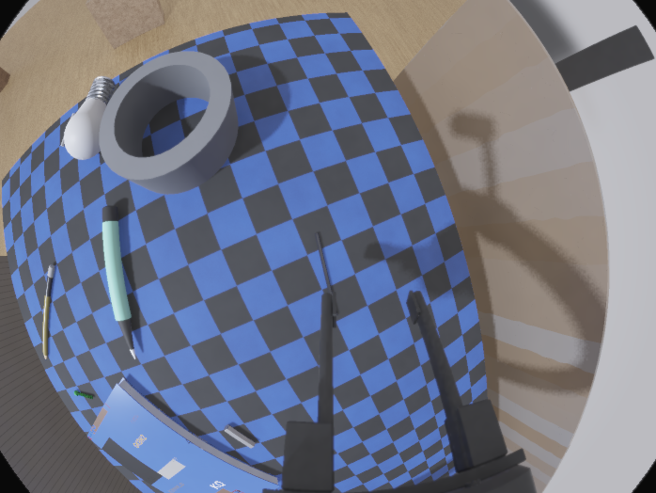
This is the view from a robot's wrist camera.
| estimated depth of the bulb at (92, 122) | 109 millimetres. |
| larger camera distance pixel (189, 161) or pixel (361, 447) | Pixel (361, 447). |
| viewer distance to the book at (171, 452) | 142 millimetres. |
